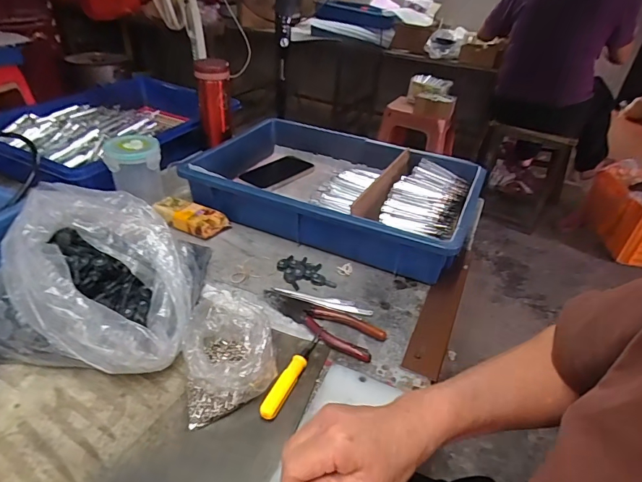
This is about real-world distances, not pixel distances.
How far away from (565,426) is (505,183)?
179.2 centimetres

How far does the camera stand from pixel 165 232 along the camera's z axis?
17.78 inches

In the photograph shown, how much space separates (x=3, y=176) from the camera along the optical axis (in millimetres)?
665

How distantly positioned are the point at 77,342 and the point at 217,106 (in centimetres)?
49.2

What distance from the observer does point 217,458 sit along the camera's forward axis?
34.7 cm

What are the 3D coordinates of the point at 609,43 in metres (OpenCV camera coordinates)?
(0.901, -0.615, 1.280)

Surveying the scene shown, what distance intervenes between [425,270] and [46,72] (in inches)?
74.98

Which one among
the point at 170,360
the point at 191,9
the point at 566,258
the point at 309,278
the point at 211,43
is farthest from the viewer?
the point at 211,43

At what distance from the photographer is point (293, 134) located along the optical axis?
799 millimetres

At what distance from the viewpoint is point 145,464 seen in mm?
336

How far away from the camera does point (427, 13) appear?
5.933 feet

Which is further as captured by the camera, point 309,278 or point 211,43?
point 211,43

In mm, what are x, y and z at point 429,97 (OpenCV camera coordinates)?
(410, -540, 1545)

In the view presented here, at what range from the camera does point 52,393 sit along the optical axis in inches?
15.00

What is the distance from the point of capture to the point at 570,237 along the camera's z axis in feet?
5.32

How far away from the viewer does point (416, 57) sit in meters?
1.69

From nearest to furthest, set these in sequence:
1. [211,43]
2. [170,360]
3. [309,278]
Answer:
[170,360]
[309,278]
[211,43]

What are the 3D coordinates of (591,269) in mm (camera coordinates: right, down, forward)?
(976, 103, 1480)

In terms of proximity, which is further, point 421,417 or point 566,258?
point 566,258

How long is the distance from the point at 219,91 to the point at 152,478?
592mm

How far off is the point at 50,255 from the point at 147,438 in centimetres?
20.6

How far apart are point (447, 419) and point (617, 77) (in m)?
1.73

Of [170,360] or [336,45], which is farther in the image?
[336,45]
